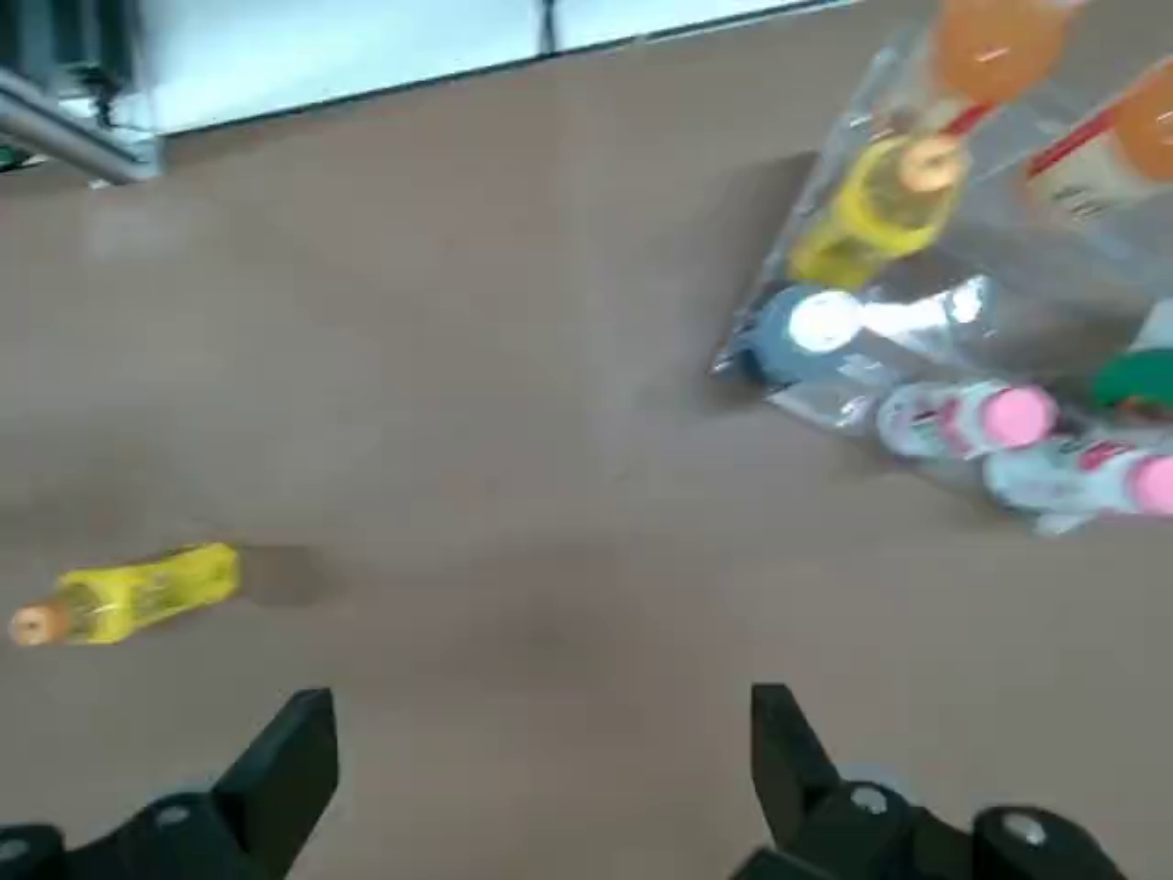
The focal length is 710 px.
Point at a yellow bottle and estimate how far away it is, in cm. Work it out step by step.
Location: (96, 605)
Edge pixels: (118, 567), (132, 634)
Size in the image = √((132 − 118)² + (634 − 567)²) = 68 px
Physical size ≈ 5.7 cm
Distance from the camera = focal length × physical size ÷ size in the image = 710 × 5.7 ÷ 68 = 59.5 cm
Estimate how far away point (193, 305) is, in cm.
73.4
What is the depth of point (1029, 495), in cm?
60.1
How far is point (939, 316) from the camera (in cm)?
58.9
